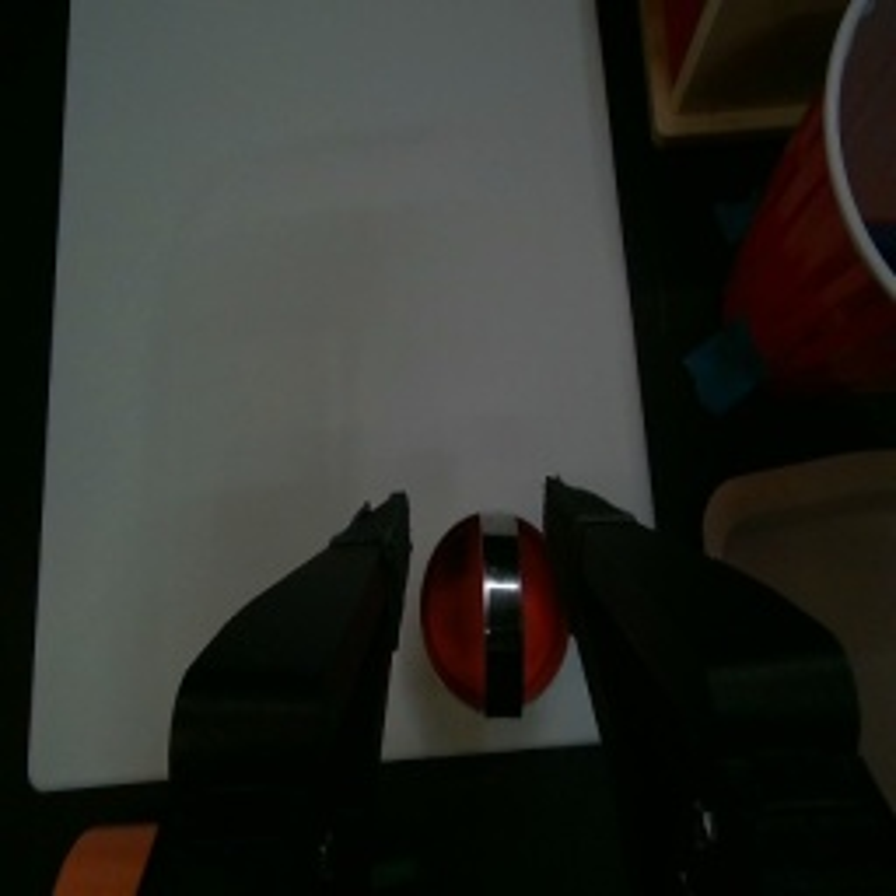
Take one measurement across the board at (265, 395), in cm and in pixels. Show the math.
Physical span ≈ 25.3 cm
Endpoints: (50, 395), (638, 395)
Apparent span = 638 − 50 = 588 px
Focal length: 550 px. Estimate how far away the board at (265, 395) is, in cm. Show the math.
Depth = focal length × physical span ÷ apparent span = 550 × 25.3 ÷ 588 = 23.7 cm
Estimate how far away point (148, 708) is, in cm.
21.7
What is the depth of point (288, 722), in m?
0.071
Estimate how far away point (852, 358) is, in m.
0.193
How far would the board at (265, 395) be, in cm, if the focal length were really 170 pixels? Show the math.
Depth = focal length × physical span ÷ apparent span = 170 × 25.3 ÷ 588 = 7.3 cm
